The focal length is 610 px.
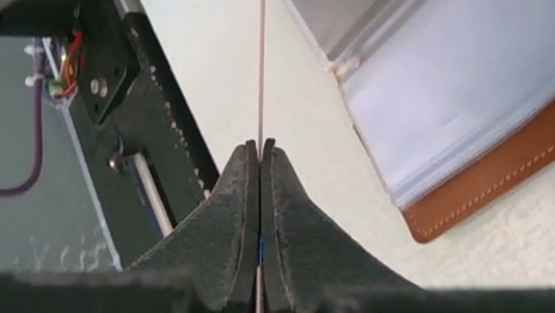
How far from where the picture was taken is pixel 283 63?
0.303 m

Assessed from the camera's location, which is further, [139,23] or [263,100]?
[139,23]

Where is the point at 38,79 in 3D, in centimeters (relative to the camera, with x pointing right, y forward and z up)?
(-20.8, 51.9, 6.7)

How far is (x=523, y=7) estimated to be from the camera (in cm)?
19.9

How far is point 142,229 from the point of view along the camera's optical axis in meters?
0.411

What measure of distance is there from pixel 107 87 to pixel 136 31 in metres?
0.047

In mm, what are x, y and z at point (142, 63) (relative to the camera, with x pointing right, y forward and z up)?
(-90, 400, 62)

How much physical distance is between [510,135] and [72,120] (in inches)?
14.39

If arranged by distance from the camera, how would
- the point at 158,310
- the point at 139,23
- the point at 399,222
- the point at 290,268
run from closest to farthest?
the point at 158,310 < the point at 290,268 < the point at 399,222 < the point at 139,23

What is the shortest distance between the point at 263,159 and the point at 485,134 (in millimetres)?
107

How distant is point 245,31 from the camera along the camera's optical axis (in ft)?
1.056

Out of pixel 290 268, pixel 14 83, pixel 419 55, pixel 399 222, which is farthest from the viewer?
pixel 14 83

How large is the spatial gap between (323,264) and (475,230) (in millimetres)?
169

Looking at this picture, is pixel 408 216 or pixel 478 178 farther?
pixel 408 216

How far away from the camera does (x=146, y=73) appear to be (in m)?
0.397

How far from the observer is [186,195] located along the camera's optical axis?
1.229ft

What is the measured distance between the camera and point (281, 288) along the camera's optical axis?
69 millimetres

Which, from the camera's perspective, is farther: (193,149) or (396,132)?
(193,149)

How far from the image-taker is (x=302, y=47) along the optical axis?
0.291m

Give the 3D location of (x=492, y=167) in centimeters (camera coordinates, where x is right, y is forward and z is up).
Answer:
(7.5, 21.3, -0.4)

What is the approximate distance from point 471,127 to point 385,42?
0.163 feet

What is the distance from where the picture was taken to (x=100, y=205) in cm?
45.2
